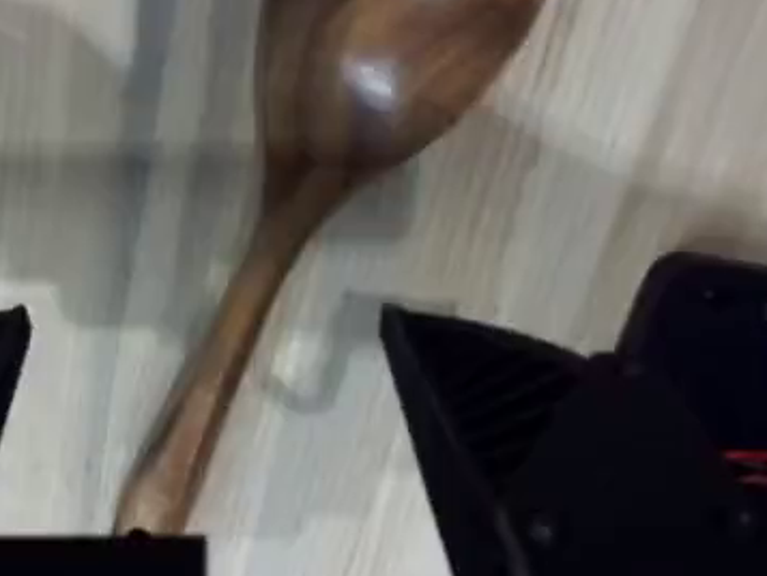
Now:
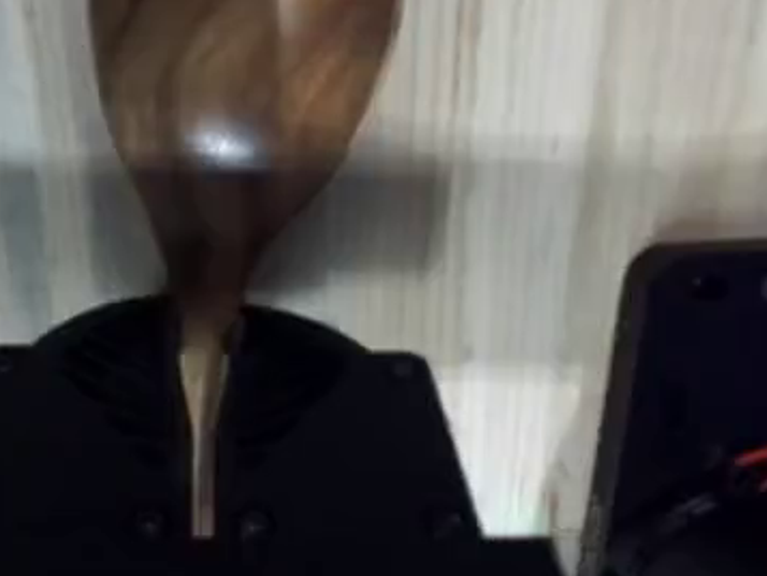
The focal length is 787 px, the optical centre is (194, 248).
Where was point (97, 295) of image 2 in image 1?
[190, 183]
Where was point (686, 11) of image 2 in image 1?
[755, 49]
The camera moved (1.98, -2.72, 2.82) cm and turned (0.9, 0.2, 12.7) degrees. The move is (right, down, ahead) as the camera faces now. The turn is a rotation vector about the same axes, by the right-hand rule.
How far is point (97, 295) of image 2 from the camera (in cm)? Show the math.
Match in image 1: (190, 183)
Lens distortion: small
Without the rotation = (190, 183) rotated by (-0.9, -0.2, -12.7) degrees = (174, 198)
Parallax in y = 198 - 295 = -97 px
Pixels from centre = 198 - 248 = -50 px
Depth = (focal length * move down - pixels from centre * move ahead) / parallax = (787 * (-2.72) - (-50) * 2.82) / (-97) = (-2140.64 - (-141)) / (-97) = -1999.64 / (-97) = 20.6 cm
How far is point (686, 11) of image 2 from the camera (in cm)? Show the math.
Match in image 1: (755, 49)
Lens distortion: small
Without the rotation = (755, 49) rotated by (-0.9, -0.2, -12.7) degrees = (692, -55)
Parallax in y = -55 - 11 = -66 px
Pixels from centre = -55 - 248 = -303 px
Depth = (focal length * move down - pixels from centre * move ahead) / parallax = (787 * (-2.72) - (-303) * 2.82) / (-66) = (-2140.64 - (-854.46)) / (-66) = -1286.18 / (-66) = 19.5 cm
